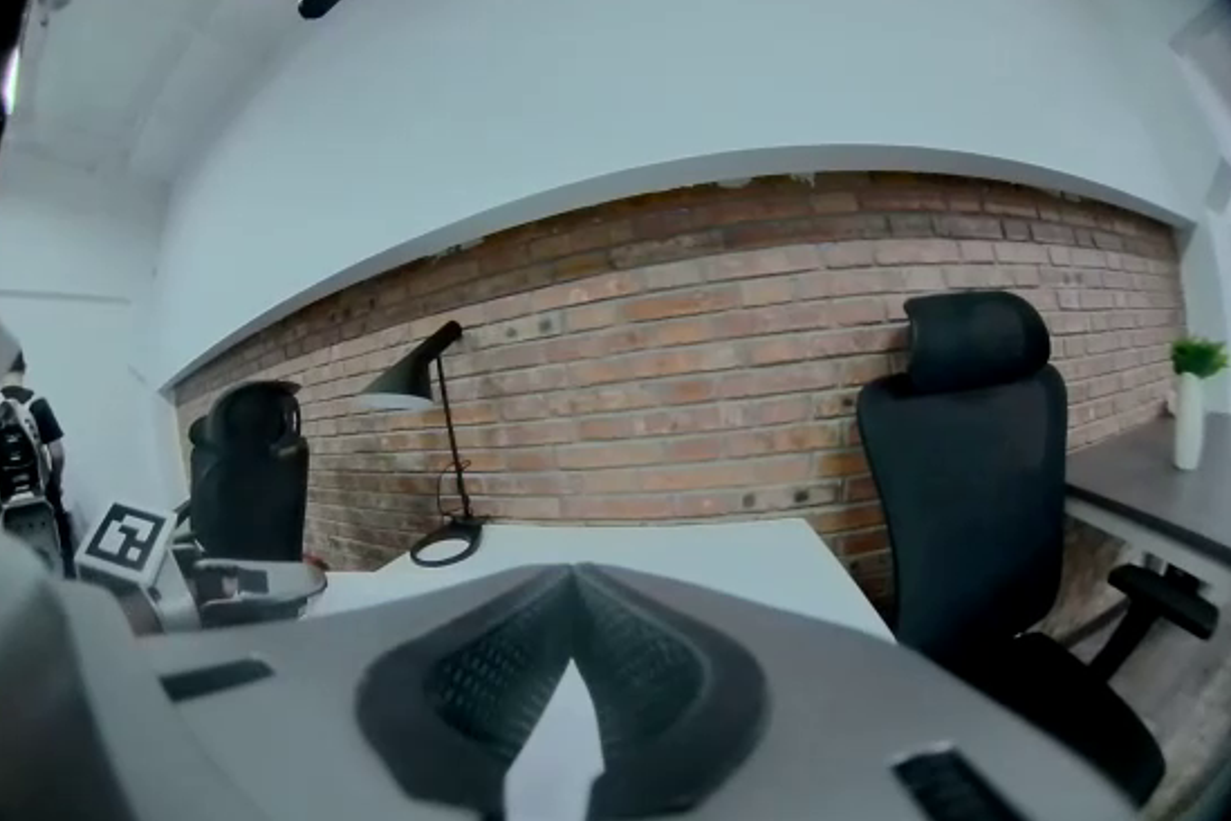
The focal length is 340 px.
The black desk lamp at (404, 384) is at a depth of 23.0 inches.
